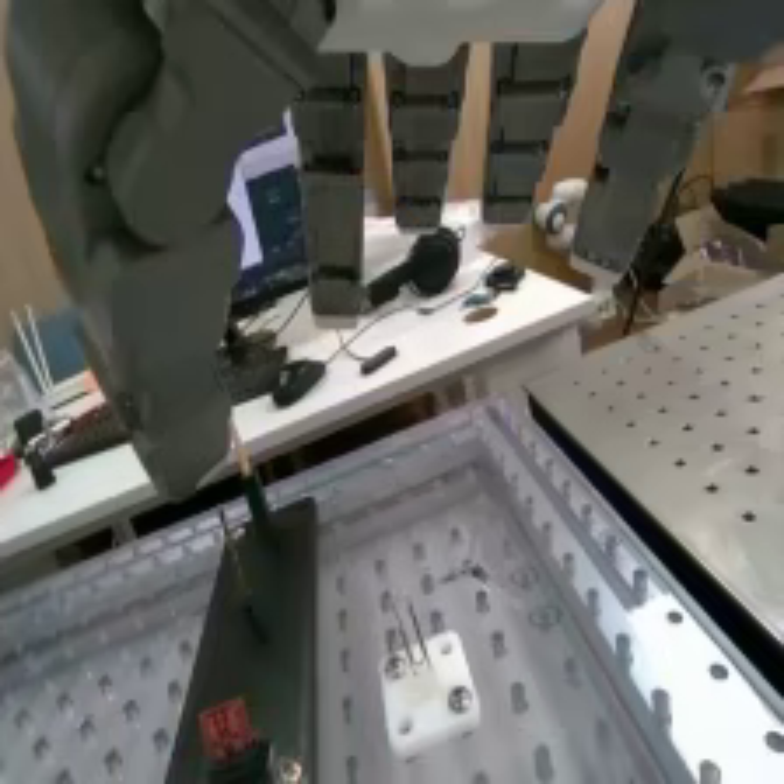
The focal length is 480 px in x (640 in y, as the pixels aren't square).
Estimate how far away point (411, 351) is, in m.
0.780
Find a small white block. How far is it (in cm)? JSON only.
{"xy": [418, 712], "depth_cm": 20.5}
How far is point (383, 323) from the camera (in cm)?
94.2
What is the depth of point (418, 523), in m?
0.319
